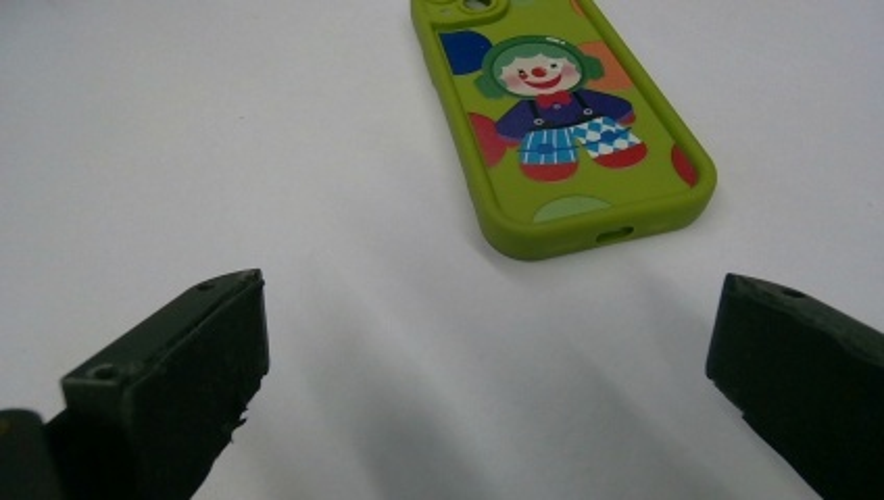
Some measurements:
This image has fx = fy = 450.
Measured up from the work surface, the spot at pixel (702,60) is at 0.0 cm.
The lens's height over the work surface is 12.2 cm.
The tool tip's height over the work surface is 2.2 cm.
